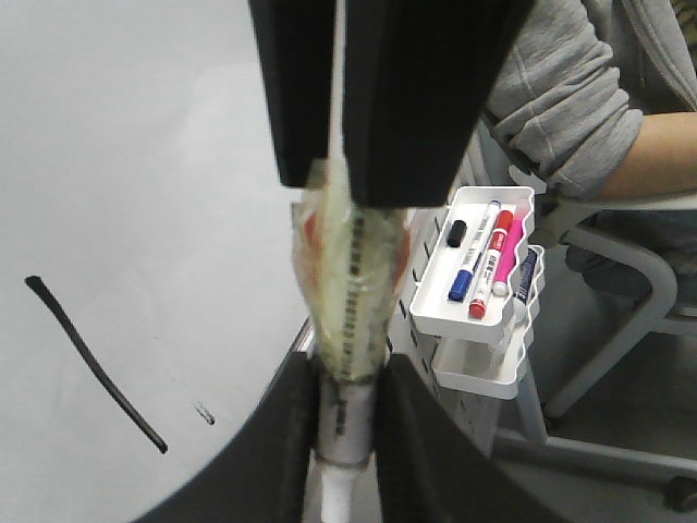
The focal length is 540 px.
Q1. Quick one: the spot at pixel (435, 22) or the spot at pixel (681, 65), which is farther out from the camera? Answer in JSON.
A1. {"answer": "spot at pixel (681, 65)"}

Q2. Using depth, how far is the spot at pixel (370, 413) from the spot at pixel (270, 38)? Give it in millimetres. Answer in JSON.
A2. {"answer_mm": 76}

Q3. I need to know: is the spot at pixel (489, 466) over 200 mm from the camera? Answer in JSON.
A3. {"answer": false}

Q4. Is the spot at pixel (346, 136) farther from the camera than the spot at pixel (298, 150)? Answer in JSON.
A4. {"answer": false}

